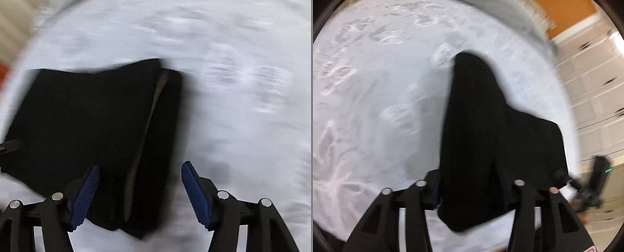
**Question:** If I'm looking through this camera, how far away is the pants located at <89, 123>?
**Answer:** 17.6 centimeters

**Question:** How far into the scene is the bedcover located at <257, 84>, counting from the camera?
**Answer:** 16.4 centimeters

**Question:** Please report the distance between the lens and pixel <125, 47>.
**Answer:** 27.1 centimeters

